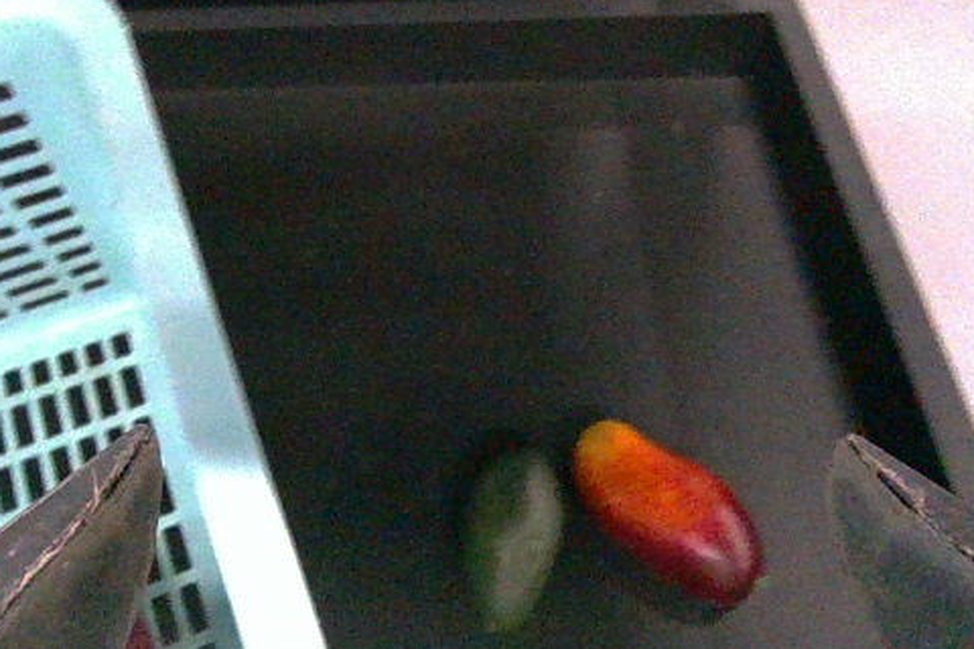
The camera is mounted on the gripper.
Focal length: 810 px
**Question:** Reading the image from right to left, which do you come to first, the elongated red-orange fruit at pixel 666,512 or the dark green oval fruit at pixel 512,536?
**Answer:** The elongated red-orange fruit.

**Question:** Suppose a robot labels objects in order along a horizontal pass, and the elongated red-orange fruit at pixel 666,512 gets an earlier label than the dark green oval fruit at pixel 512,536. Did it start at the left or right?
**Answer:** Right.

